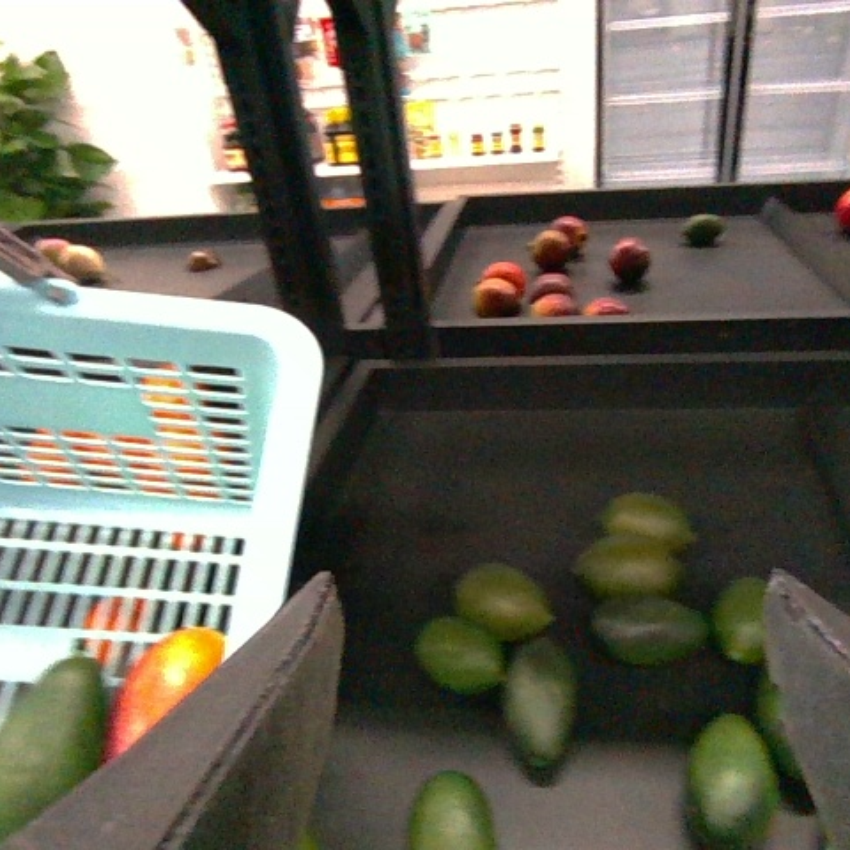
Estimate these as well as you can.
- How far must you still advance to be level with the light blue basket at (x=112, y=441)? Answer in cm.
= 29.0
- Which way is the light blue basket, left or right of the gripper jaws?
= left
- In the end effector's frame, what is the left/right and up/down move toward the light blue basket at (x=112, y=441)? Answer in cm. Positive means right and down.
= [-23.3, 14.8]
